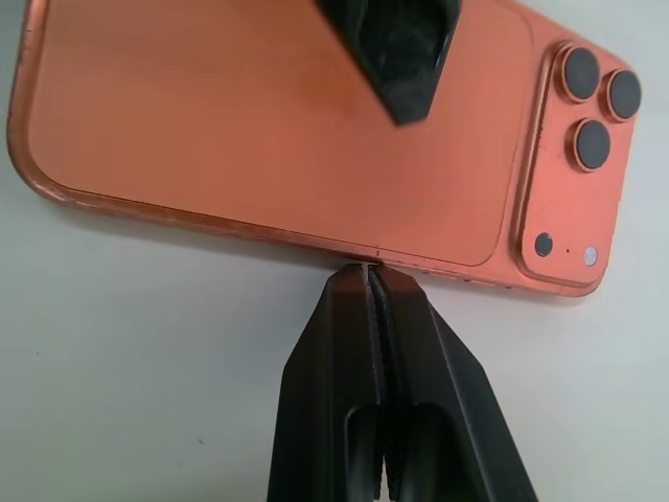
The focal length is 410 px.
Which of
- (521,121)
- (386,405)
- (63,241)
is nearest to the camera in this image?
(386,405)

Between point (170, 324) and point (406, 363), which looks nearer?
point (406, 363)

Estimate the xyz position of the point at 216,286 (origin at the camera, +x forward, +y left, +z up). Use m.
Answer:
(0.093, 0.025, -0.008)

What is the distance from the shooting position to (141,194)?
0.080m

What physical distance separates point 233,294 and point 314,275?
19mm

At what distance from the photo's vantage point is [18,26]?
79 mm

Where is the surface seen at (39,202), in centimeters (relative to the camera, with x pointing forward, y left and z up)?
(8.1, 5.7, 1.0)

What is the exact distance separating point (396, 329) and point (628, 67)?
0.130 meters

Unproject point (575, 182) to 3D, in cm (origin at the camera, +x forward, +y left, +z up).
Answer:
(12.3, -7.4, 2.1)

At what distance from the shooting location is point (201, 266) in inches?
3.64

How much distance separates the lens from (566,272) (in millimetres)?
126

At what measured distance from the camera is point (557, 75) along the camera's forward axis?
0.116m

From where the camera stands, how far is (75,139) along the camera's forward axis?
0.250 feet

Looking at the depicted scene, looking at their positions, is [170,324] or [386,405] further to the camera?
[170,324]

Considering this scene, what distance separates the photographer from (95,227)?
85 mm

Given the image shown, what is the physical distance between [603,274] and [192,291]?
5.15 inches

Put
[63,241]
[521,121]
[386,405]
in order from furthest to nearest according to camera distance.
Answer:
[521,121]
[63,241]
[386,405]

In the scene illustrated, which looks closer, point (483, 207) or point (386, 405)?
point (386, 405)

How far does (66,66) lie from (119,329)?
0.052 metres

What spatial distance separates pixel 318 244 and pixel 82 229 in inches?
1.92

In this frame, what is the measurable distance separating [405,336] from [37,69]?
80 millimetres

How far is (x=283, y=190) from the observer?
0.088 meters

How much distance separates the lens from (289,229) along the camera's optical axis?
88mm
